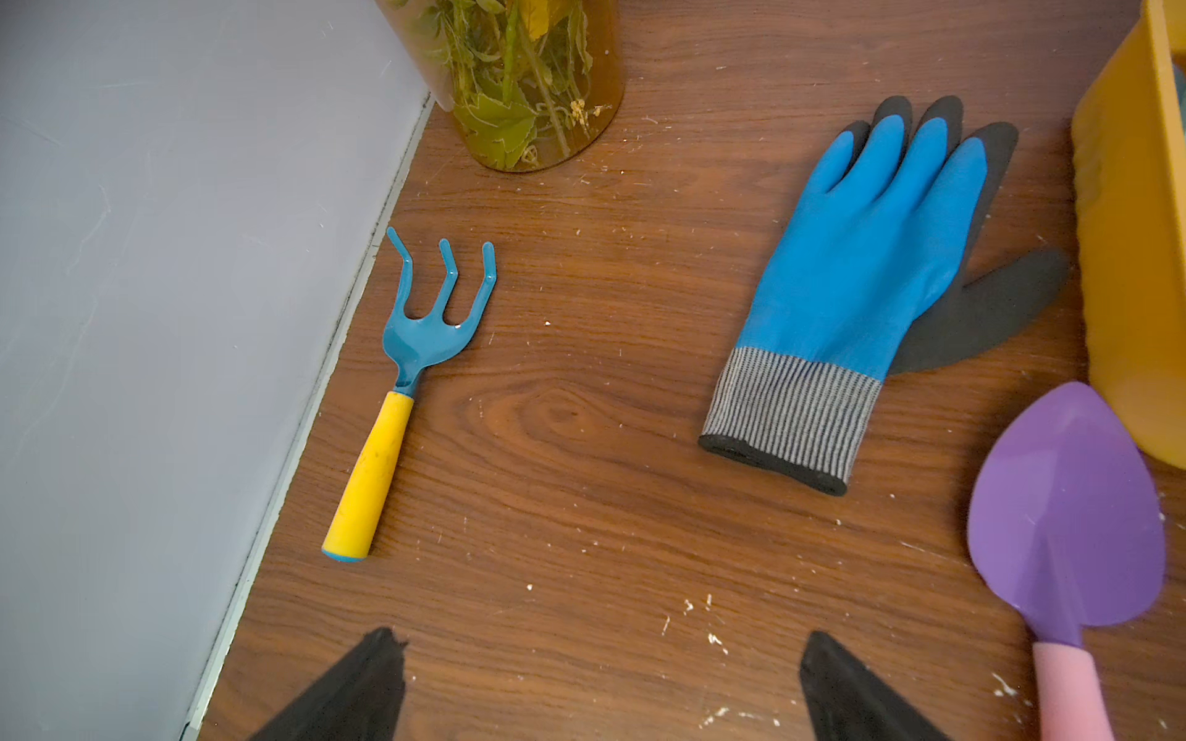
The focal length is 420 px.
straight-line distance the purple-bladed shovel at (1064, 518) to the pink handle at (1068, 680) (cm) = 7
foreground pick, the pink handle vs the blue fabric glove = pink handle
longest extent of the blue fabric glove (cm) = 22
